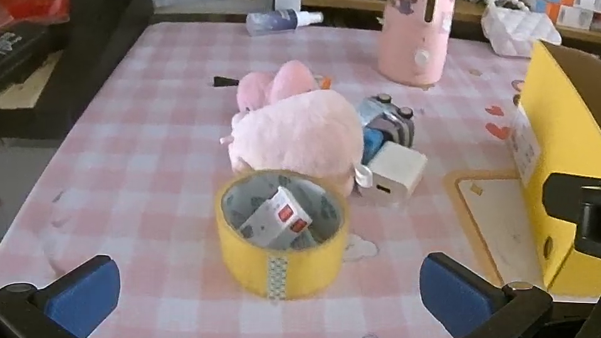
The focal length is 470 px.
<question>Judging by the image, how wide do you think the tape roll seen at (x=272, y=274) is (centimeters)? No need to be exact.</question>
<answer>8 centimetres</answer>
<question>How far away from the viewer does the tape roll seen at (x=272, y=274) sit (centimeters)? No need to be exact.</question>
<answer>29 centimetres</answer>
